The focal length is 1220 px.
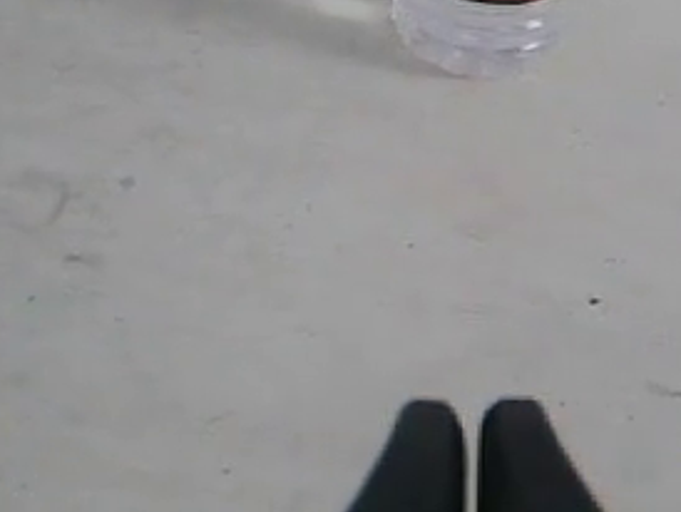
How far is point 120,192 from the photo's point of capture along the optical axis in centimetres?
38.9

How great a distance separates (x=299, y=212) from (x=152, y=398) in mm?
82

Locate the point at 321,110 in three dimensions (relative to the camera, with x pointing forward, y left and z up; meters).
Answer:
(0.426, 0.007, 0.050)

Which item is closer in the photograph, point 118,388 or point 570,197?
point 118,388

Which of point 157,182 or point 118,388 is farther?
point 157,182

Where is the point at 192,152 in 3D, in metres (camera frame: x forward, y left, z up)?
(0.405, 0.048, 0.034)

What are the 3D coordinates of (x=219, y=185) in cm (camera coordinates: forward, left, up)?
(39.5, 3.8, 2.3)

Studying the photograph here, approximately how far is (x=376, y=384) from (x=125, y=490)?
0.070 meters

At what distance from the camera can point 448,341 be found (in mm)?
352

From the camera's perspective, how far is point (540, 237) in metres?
0.386

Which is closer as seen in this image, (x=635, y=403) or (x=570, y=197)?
(x=635, y=403)

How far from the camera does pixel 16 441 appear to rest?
1.057 feet

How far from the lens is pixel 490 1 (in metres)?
0.417

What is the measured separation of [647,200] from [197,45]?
0.560 feet

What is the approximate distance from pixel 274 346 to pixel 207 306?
2.4 centimetres

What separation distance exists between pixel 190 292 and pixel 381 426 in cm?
7.1

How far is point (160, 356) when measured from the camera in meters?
0.343

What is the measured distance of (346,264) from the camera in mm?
373

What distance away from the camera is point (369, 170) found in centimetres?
40.4

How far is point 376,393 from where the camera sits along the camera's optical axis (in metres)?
0.337

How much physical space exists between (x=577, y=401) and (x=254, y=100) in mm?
161
